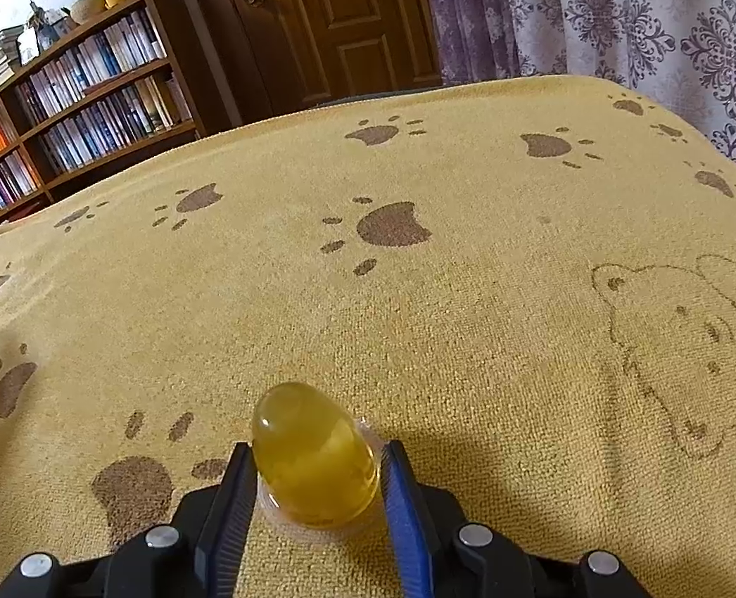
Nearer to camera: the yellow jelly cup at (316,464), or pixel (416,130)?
yellow jelly cup at (316,464)
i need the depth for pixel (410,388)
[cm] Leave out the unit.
15.1
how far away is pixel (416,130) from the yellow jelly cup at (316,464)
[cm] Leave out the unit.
28.7
